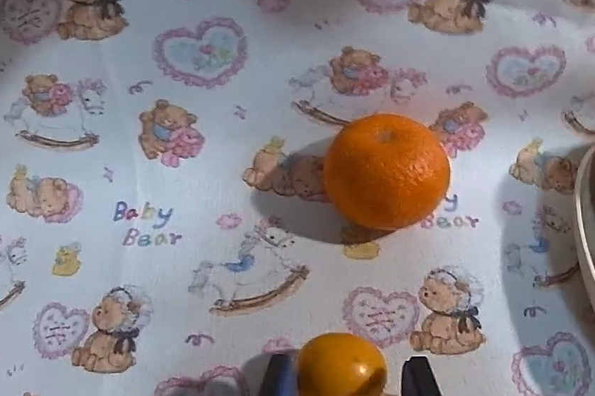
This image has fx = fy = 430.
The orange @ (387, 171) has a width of 5.0 centimetres.
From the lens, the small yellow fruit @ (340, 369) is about 12.2 centimetres away.
